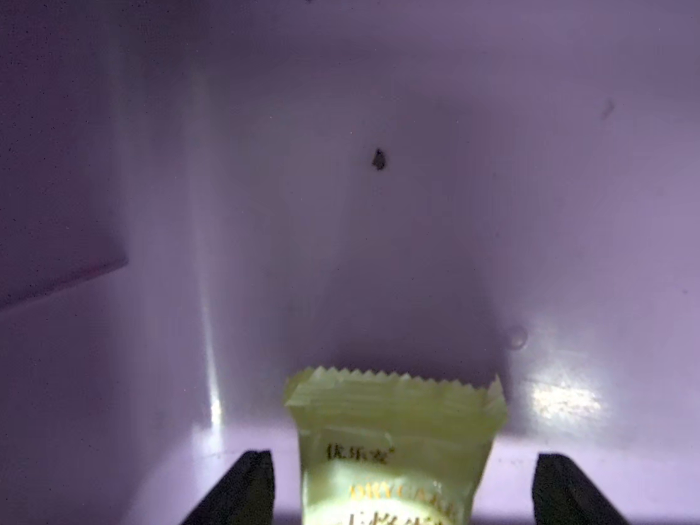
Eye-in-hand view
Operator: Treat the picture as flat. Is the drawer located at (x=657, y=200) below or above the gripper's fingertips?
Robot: above
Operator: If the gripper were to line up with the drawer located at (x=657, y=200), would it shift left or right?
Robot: right
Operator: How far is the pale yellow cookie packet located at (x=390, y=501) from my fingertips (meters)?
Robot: approx. 0.009 m
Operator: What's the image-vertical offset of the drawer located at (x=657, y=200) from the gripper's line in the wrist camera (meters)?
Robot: 0.050 m up
